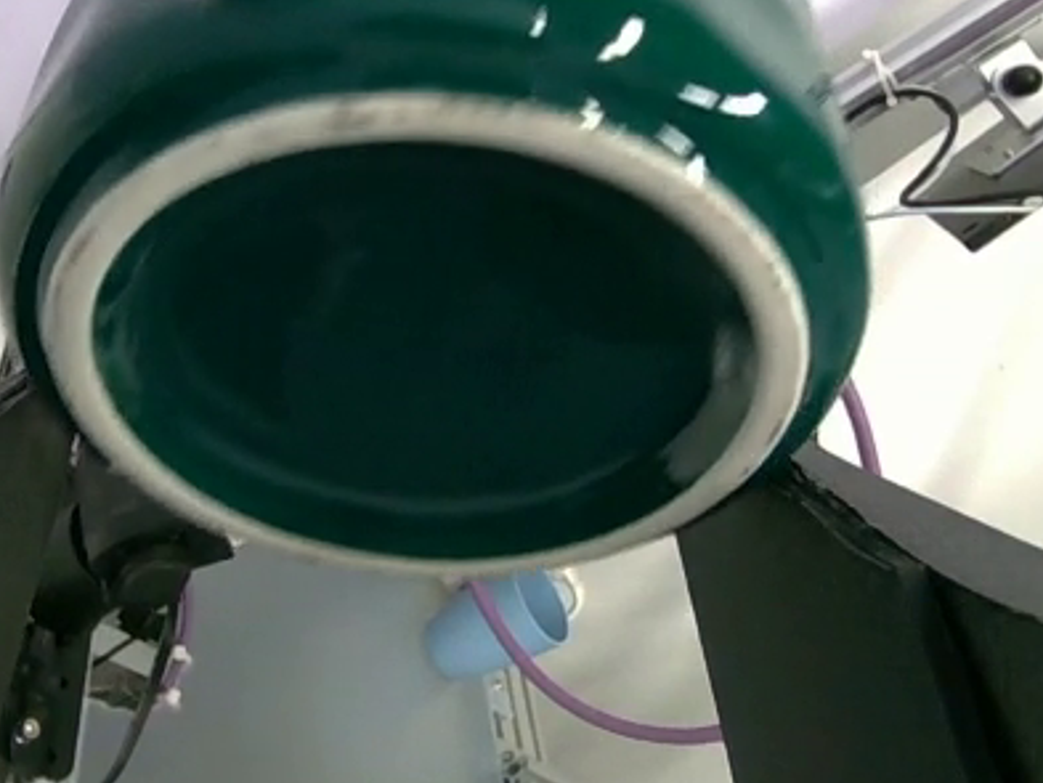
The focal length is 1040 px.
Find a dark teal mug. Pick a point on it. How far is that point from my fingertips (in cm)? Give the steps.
Where the fingertips would meet: at (363, 393), depth ≈ 14.9 cm
Dark teal mug: at (428, 224), depth ≈ 8.9 cm
Ahead = object depth - fingertip depth = 8.9 - 14.9 = -6.0 cm
Right of the fingertips ≈ 0.8 cm
Down from the fingertips ≈ -2.2 cm
Straight-line distance = sqrt(ahead^2 + right^2 + down^2) = sqrt((-6.0)^2 + 0.8^2 + (-2.2)^2) = 6.4 cm
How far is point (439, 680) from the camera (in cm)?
86.2
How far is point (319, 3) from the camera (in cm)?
7.4
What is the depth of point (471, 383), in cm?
10.2
